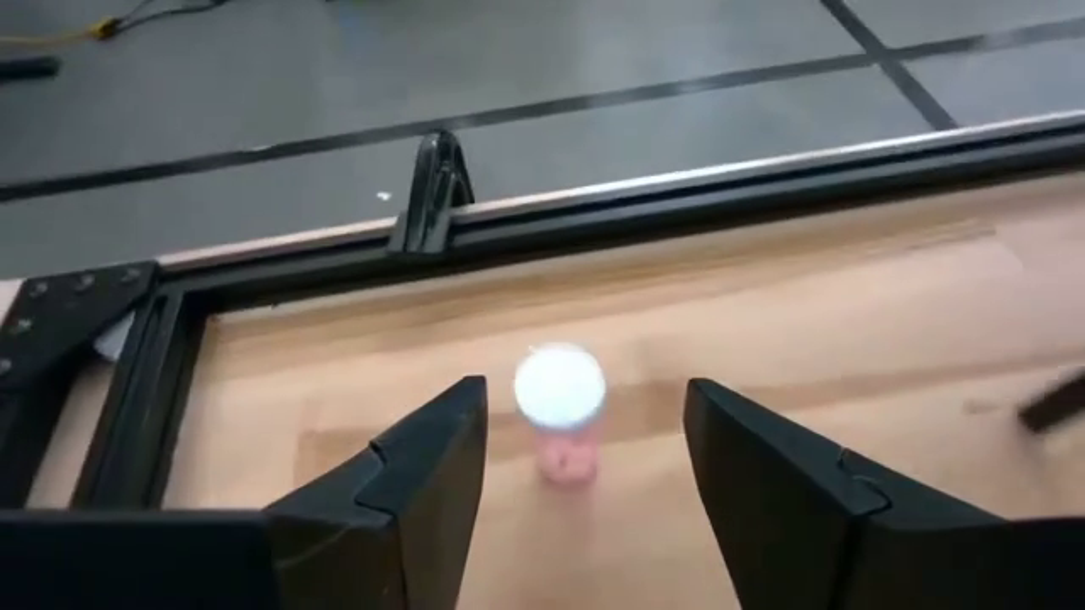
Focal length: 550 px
Between the black metal frame rail and the white cap, what's closest to the camera?
Answer: white cap
need width of the white cap
[cm]
Answer: 2.5
